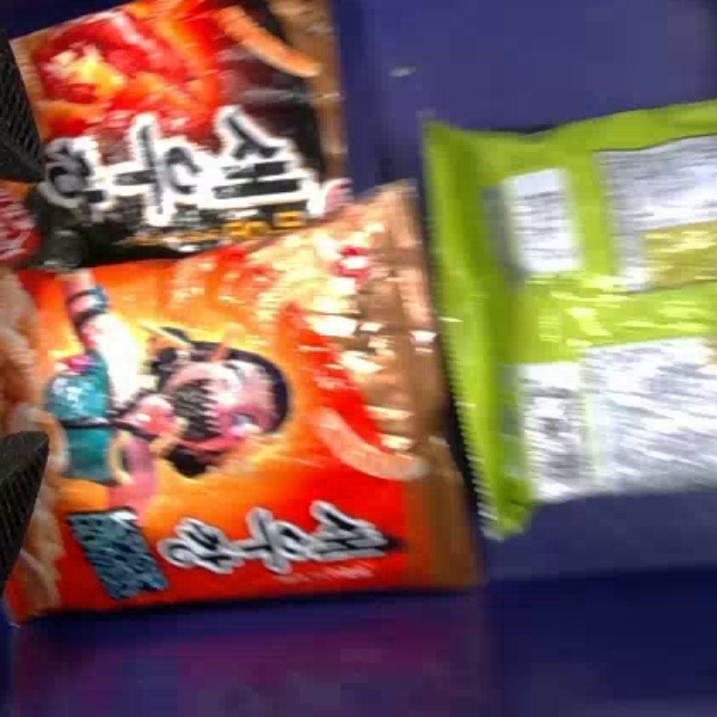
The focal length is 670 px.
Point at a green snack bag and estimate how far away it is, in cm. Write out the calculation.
Pixel: (636, 278)
Opposite edges: (626, 112), (661, 490)
Apparent size = sqrt((661 - 626)^2 + (490 - 112)^2) = 380 px
True size: about 14.2 cm
Depth = focal length * true size / apparent size = 670 * 14.2 / 380 = 25.0 cm
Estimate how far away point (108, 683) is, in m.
0.278
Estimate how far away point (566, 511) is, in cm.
28.1
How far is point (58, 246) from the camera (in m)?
0.309
